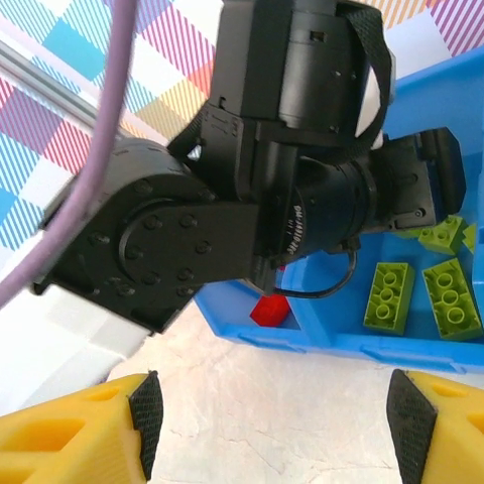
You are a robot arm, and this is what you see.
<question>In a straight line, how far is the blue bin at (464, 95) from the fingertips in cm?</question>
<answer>34.2 centimetres</answer>
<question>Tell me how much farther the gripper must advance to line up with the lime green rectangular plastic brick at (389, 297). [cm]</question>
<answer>24.5 centimetres</answer>
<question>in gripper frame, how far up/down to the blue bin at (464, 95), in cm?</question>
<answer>3.7 centimetres up</answer>
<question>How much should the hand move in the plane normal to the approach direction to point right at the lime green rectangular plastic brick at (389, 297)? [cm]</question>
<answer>11.3 centimetres right; 13.8 centimetres down</answer>
